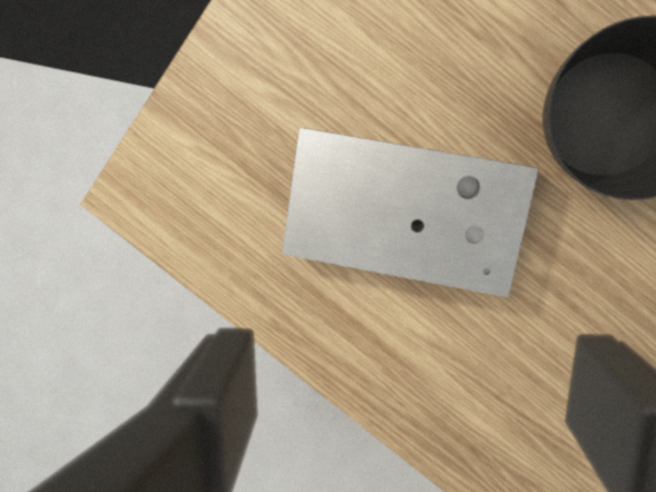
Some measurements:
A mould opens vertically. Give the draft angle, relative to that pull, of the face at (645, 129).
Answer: about 90 degrees
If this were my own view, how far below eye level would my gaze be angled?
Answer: about 75 degrees
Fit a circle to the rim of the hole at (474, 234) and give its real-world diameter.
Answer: about 1.4 centimetres
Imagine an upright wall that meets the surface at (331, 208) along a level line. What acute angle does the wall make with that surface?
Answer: about 90 degrees
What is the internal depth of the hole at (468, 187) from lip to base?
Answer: about 2.2 centimetres
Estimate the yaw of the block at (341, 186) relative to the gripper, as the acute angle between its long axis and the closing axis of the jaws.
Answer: about 9 degrees
